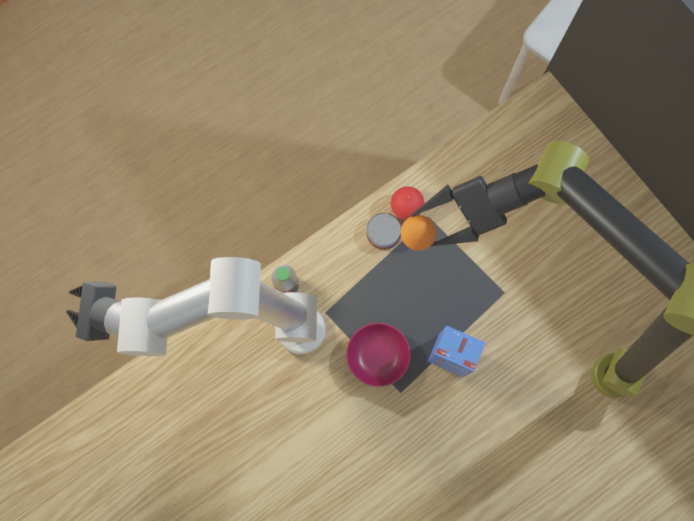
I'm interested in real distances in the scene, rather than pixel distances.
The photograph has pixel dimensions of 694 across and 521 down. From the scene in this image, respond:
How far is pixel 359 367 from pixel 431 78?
1.448 m

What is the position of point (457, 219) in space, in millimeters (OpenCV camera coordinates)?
(269, -99, 1882)

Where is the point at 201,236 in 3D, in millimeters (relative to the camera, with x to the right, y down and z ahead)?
(-514, -85, 2736)

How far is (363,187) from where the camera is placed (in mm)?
2776

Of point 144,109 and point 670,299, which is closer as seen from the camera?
point 670,299

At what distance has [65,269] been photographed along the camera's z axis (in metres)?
2.710

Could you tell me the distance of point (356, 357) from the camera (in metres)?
1.797

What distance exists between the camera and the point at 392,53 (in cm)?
289.4

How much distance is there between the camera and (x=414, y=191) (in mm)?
1827

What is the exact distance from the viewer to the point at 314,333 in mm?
1614

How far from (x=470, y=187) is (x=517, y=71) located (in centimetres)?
132.8

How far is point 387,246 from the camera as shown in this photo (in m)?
1.834

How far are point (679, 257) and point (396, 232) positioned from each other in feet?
2.578

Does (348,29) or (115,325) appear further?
(348,29)

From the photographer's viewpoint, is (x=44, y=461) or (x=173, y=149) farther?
(x=173, y=149)

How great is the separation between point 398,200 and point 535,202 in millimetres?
345

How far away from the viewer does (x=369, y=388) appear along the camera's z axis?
5.878ft
